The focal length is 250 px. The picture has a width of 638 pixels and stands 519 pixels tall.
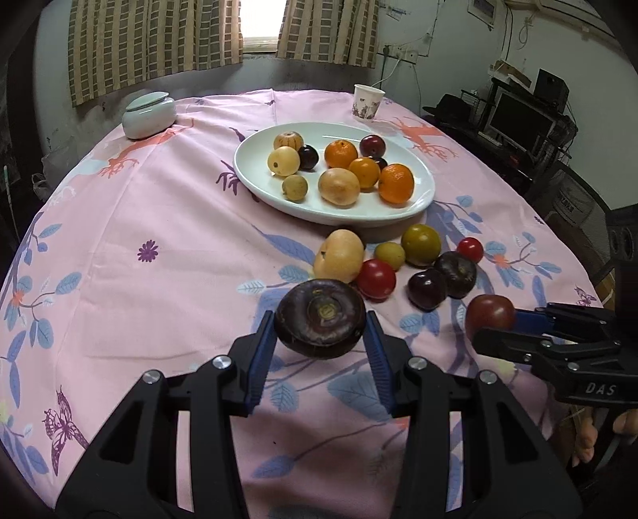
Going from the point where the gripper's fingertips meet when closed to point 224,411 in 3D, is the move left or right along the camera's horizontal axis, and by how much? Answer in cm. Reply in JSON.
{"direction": "left", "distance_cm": 2.8}

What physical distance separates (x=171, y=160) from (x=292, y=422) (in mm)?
383

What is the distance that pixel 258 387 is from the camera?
7.8cm

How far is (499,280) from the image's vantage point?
0.220 meters

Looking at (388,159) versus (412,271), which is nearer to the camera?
(412,271)

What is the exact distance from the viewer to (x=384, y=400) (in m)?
0.074

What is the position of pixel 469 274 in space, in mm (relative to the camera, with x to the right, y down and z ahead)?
(140, 19, 196)

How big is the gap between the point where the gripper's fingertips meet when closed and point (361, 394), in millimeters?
64

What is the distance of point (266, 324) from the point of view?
10.8 cm

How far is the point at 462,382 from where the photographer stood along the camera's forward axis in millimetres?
69

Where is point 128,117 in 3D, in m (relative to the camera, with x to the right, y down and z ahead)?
(-0.410, -0.293, 0.346)

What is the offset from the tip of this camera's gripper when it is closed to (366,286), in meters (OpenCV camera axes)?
(0.036, -0.009, 0.053)

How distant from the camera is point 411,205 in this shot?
0.268 meters

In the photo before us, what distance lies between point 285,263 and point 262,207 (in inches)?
2.98

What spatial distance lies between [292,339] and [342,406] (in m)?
0.070

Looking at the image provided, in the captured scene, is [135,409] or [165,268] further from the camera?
[165,268]

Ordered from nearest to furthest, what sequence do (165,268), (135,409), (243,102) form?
(135,409)
(165,268)
(243,102)

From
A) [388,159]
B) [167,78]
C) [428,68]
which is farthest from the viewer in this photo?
[428,68]

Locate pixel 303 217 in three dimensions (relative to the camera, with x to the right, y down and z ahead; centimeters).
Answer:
(-1.4, -3.3, 22.2)

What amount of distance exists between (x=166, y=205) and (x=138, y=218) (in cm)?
3.9

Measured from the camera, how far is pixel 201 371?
0.231 feet

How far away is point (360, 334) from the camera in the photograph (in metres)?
0.108

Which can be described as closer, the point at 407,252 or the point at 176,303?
the point at 176,303

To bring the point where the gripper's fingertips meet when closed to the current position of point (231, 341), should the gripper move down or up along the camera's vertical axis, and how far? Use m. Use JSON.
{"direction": "down", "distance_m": 0.026}

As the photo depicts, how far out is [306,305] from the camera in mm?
110

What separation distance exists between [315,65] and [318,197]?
108.5 centimetres

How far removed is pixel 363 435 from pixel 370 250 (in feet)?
0.533
